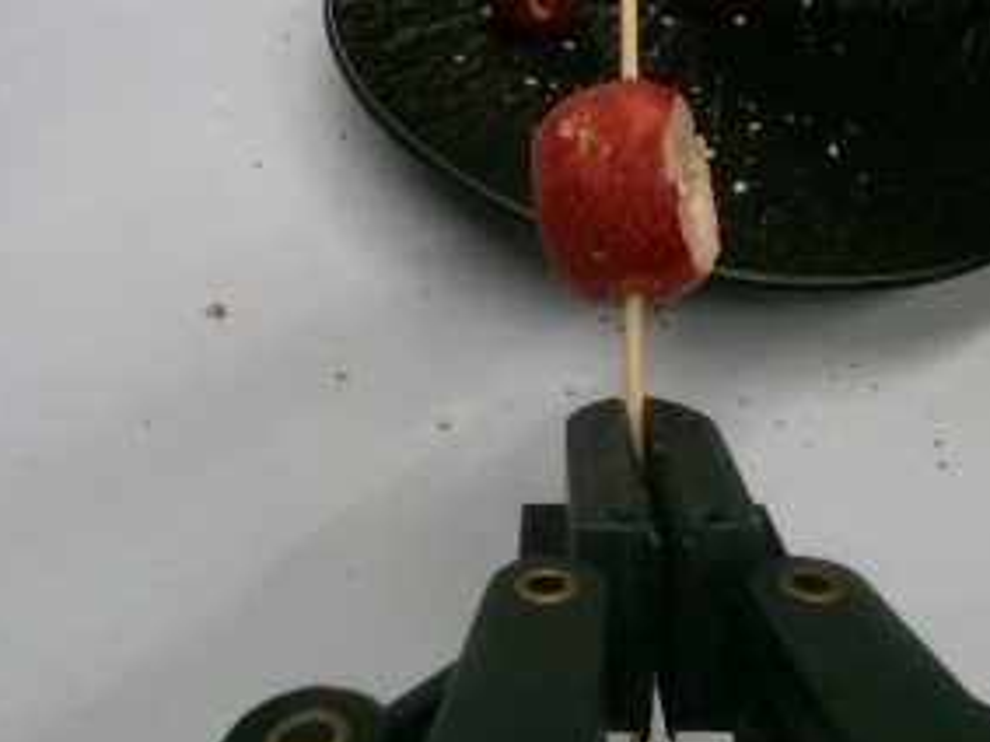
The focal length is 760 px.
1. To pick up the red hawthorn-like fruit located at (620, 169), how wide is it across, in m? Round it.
0.02 m
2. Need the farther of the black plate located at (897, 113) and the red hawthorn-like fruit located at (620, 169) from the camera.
The black plate
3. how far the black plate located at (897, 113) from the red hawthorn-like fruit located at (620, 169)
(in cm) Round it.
16 cm
